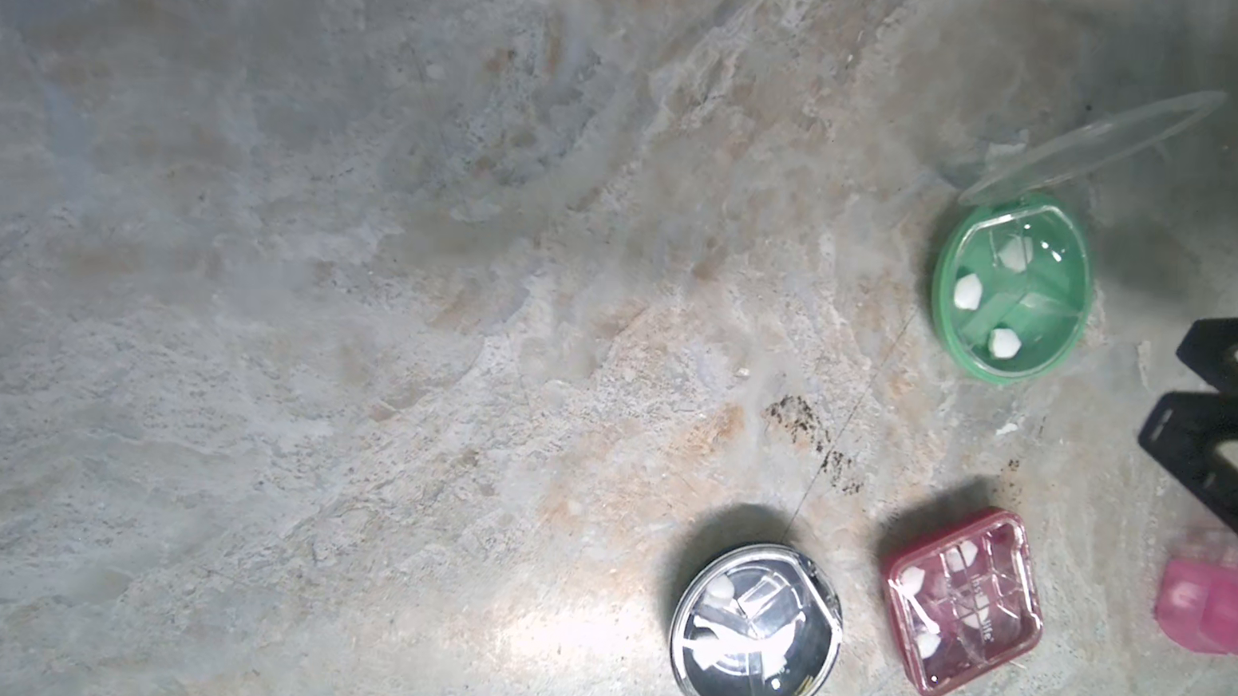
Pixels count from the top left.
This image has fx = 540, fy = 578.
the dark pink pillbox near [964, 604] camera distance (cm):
24
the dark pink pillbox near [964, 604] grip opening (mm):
70
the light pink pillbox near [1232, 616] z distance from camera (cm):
27
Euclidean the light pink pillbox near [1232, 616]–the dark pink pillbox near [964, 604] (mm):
154
